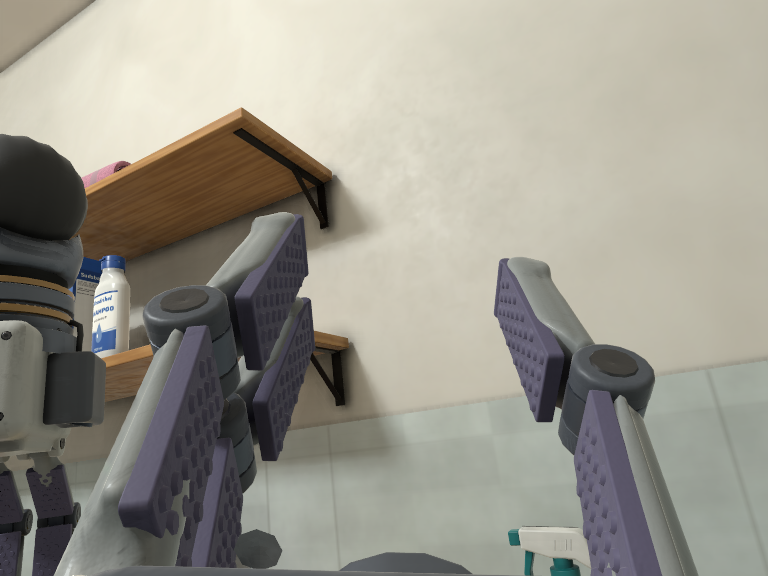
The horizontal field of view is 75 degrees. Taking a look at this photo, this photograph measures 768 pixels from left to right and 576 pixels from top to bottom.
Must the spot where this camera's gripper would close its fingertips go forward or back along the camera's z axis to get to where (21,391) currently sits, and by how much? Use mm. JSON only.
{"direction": "forward", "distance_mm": 93}

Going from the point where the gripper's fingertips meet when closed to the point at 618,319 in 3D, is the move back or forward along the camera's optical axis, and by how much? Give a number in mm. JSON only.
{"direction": "forward", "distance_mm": 595}

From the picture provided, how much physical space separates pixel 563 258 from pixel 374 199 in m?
0.38

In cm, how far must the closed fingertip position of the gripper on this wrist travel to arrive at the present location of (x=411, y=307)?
76.0

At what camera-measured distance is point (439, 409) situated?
0.82m

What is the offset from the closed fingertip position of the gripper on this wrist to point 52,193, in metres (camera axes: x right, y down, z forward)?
(-0.185, -0.058, 0.140)

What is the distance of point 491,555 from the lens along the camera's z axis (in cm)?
74.0

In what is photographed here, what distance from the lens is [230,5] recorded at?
1.33 m

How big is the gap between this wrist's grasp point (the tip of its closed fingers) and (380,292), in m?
0.80

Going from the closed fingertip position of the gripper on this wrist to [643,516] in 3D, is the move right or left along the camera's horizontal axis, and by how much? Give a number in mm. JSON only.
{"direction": "right", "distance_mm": 30}

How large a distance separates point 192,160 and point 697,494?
36.60 inches

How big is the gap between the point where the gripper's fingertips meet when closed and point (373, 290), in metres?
0.80

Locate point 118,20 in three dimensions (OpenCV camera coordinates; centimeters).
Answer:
(-83.9, -84.6, 159.0)

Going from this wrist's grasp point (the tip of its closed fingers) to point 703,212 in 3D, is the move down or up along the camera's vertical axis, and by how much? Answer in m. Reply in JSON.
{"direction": "up", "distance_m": 0.113}

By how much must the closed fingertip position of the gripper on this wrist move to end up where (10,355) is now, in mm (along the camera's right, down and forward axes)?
(-173, 23, 94)

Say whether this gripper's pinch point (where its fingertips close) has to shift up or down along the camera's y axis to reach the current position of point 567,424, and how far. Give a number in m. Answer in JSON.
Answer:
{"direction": "down", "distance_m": 0.020}

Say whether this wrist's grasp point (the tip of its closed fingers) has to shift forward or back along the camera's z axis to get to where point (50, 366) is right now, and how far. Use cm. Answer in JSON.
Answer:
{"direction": "forward", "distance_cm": 12.0}

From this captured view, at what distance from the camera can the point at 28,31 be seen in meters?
1.77

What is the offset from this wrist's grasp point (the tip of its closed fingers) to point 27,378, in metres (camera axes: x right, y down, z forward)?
(-0.168, 0.034, 0.097)

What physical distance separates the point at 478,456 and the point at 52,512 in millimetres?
605
